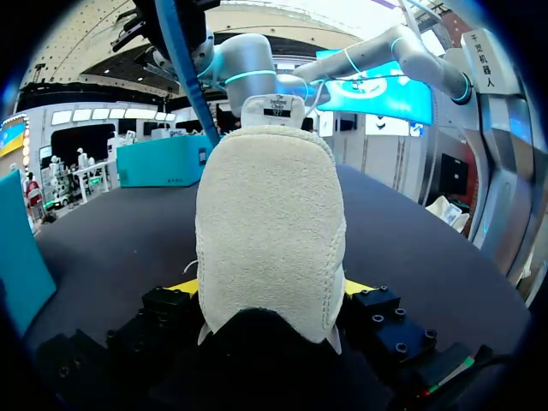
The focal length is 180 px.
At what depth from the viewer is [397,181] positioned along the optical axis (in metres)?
3.096

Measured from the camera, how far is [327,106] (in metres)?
1.343

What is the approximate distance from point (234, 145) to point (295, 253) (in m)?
0.051

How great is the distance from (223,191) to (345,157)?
5572mm

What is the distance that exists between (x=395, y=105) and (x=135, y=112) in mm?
7097

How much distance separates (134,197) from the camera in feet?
1.203

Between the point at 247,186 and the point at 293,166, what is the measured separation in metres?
0.020

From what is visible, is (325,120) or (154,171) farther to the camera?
(325,120)

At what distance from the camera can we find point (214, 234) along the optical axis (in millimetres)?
70

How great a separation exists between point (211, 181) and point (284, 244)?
4.0 centimetres

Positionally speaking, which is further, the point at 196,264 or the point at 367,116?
the point at 367,116

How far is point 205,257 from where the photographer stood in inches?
2.76

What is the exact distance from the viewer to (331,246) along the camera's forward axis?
2.70 inches

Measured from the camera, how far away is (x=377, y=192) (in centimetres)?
46.9

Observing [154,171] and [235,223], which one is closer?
[235,223]

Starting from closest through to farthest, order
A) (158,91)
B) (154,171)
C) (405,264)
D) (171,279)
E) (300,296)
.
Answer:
1. (300,296)
2. (171,279)
3. (405,264)
4. (154,171)
5. (158,91)

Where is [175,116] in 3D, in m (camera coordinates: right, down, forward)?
(-3.527, -3.400, 5.316)

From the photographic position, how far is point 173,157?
1.381ft

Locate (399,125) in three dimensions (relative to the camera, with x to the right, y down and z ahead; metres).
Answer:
(2.661, -1.768, 2.803)

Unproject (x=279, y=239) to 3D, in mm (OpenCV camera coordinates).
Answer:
(3, 11, 68)

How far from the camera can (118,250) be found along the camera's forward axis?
0.170m

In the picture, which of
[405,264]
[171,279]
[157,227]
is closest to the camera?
[171,279]
